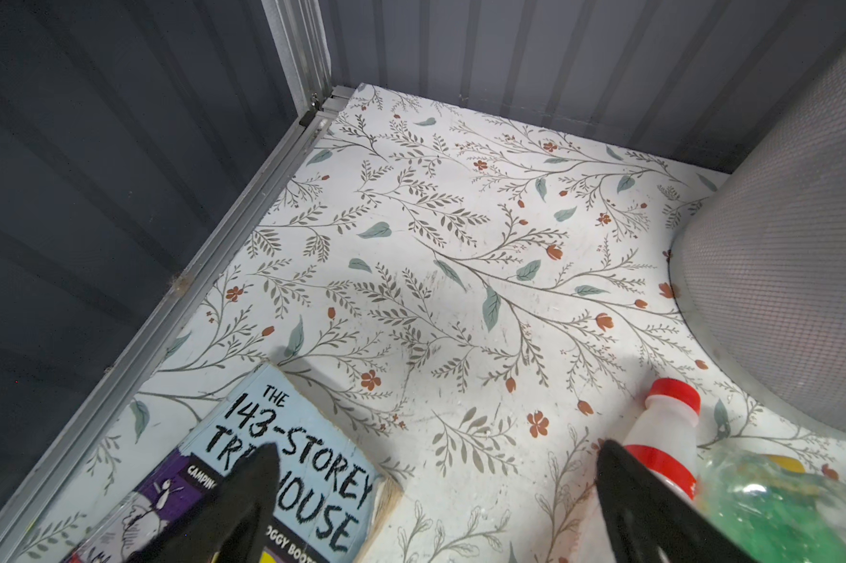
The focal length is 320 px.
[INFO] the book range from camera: 7.2 in.
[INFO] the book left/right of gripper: Left.
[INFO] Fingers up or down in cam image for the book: Down.
